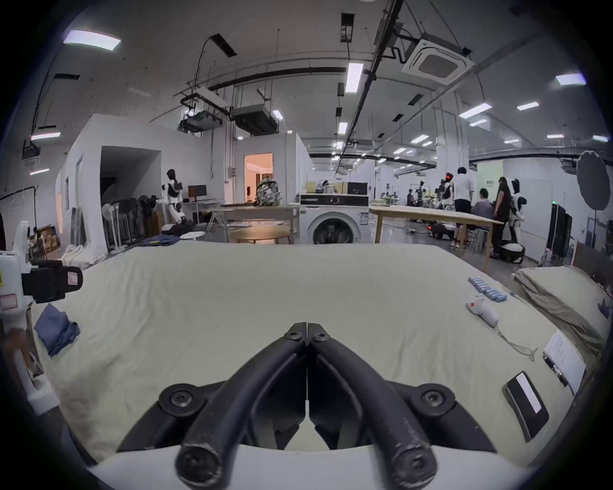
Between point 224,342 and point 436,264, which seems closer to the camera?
point 224,342

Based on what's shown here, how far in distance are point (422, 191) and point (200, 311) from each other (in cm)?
713.1

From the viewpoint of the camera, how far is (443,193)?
3.312 metres

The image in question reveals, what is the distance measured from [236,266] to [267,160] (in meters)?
6.754

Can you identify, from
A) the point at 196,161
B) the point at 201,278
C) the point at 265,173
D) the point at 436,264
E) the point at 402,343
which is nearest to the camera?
the point at 402,343

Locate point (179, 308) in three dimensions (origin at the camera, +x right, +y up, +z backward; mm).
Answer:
(-363, -180, -416)

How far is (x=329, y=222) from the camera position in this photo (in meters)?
1.552

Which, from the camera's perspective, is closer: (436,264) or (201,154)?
(436,264)

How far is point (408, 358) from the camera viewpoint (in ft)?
0.906

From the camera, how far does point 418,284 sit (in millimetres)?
554

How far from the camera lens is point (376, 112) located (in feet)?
22.648

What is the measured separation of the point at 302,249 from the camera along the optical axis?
3.123ft

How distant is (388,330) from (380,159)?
334.52 inches

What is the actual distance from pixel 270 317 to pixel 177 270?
513 millimetres

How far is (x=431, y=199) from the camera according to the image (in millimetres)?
5360

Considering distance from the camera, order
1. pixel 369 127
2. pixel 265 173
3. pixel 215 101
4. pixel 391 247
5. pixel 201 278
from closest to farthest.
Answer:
pixel 201 278, pixel 391 247, pixel 215 101, pixel 265 173, pixel 369 127

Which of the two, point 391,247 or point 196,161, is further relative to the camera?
point 196,161

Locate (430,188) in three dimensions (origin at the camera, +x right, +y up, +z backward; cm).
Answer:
(458.7, 209.8, -550.7)

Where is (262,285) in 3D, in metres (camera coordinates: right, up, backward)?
(-0.144, -0.135, -0.576)

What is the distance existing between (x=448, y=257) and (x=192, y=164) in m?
6.689

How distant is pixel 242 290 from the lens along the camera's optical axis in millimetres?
541

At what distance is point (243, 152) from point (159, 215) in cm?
383.1

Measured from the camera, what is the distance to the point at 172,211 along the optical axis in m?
3.217
